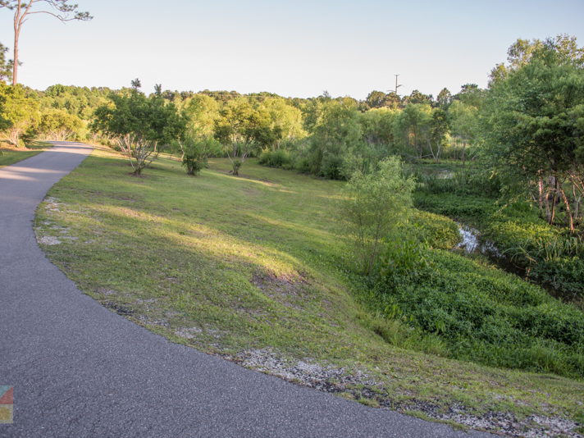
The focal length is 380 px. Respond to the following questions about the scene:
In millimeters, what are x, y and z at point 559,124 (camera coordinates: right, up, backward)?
(9900, 3504, -14246)

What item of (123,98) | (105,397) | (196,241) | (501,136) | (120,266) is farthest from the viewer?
(123,98)

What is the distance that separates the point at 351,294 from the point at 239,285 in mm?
4153

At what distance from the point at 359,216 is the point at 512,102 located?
9.23 m

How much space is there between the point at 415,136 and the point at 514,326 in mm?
52120

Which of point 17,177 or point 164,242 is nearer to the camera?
point 164,242

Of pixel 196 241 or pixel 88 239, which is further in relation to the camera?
pixel 196 241

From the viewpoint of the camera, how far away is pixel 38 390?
384cm

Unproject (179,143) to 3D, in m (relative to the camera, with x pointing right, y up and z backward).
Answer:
(-9.46, 6.29, -31.98)

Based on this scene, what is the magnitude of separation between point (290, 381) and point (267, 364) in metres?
0.52

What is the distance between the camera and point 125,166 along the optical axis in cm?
3015

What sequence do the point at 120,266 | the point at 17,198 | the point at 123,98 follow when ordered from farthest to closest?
the point at 123,98
the point at 17,198
the point at 120,266

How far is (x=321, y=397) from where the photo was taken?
421cm

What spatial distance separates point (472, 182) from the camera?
30080 millimetres

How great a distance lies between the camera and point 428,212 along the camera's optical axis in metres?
25.4

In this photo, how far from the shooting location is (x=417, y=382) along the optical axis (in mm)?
4925

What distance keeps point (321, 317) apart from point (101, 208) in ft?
31.7

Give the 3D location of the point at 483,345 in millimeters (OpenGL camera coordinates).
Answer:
(4215, -2791, -8468)

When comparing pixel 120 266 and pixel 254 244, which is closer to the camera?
pixel 120 266

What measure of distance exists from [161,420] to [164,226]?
9.64 meters

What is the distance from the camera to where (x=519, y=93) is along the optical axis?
56.4 ft

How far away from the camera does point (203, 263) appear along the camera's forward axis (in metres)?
9.30

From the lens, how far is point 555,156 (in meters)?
15.3
